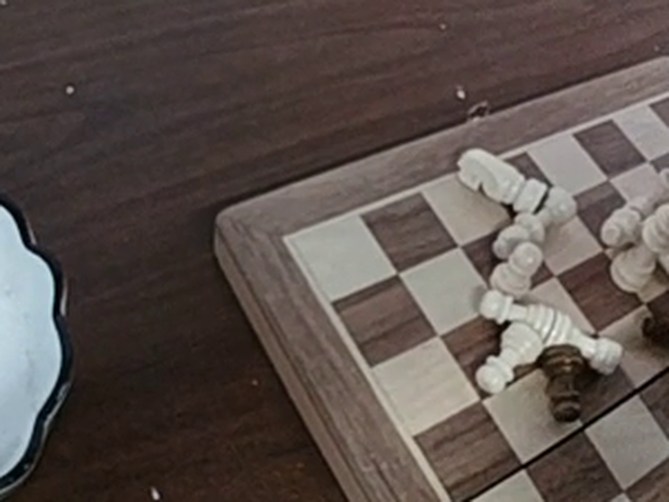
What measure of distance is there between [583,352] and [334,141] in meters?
0.15

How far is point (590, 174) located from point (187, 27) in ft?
0.72

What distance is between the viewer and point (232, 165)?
33.7 centimetres

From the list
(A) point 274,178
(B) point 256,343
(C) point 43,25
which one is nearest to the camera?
(B) point 256,343

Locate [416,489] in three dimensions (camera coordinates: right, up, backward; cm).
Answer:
(2.8, -8.2, -24.7)

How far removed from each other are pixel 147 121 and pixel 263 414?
152 mm

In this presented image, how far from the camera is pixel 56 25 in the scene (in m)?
0.37

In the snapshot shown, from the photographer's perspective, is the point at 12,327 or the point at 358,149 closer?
the point at 12,327

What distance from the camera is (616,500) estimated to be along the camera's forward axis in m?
0.25

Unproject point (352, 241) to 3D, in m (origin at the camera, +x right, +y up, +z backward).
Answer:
(0.007, 0.004, -0.297)

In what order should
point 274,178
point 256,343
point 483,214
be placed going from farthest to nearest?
point 274,178 → point 483,214 → point 256,343

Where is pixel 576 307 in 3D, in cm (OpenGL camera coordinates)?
(9.9, -2.3, -29.7)

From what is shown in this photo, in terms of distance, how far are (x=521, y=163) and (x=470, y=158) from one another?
0.120ft

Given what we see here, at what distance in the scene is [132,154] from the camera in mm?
331

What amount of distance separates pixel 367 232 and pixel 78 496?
0.15 m

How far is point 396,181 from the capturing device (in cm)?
31.6

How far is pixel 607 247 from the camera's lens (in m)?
0.32

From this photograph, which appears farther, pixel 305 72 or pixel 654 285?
pixel 305 72

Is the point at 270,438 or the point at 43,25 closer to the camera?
the point at 270,438

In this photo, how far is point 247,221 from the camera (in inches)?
11.57

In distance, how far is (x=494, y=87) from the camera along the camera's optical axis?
393mm

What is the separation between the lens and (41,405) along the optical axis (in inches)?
8.85

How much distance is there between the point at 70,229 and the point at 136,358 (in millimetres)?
67
